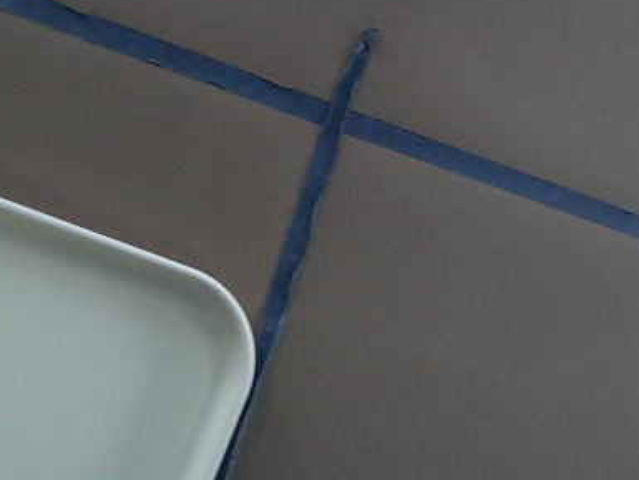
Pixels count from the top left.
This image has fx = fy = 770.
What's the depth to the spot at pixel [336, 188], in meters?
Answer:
It's roughly 0.298 m from the lens.
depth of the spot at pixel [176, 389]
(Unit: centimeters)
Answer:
I'd say 27.9 cm.
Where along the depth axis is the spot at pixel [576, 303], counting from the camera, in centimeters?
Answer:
32.3 cm or so.
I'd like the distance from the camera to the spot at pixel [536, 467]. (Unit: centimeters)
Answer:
The spot at pixel [536, 467] sits about 31.8 cm away.
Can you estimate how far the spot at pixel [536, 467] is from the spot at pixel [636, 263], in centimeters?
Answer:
It's about 9.7 cm.
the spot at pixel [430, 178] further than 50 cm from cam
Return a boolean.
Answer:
false
